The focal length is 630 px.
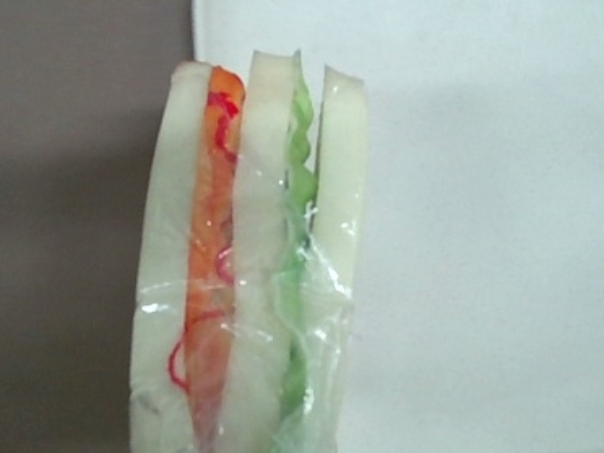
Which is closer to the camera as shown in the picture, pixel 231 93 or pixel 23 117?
pixel 231 93

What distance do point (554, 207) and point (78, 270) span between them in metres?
0.217

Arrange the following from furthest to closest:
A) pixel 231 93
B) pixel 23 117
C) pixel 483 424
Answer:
pixel 483 424
pixel 23 117
pixel 231 93

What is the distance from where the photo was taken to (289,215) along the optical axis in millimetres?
118

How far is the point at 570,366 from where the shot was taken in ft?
1.006

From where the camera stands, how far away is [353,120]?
0.435ft

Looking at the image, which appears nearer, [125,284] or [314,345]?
[314,345]

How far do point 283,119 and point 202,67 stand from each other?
0.080 ft

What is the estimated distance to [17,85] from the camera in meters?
0.260

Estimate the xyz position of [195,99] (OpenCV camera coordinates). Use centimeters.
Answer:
(-2.2, -2.6, 12.9)

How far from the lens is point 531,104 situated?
0.276 metres

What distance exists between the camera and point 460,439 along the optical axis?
31.1cm

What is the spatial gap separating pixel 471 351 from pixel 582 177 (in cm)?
9.7

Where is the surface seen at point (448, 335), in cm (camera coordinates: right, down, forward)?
(7.0, 5.2, 29.8)

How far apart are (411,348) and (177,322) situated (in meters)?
0.204

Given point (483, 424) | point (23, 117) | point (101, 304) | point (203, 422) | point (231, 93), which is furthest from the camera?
point (483, 424)

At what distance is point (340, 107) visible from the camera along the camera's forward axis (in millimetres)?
134

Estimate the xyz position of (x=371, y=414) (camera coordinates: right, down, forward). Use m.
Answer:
(0.033, 0.090, 0.303)

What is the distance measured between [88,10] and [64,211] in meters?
0.084

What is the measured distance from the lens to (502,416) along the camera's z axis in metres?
0.310

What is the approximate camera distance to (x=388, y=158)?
0.906ft

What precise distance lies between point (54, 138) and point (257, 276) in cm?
18.6

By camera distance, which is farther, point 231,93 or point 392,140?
point 392,140
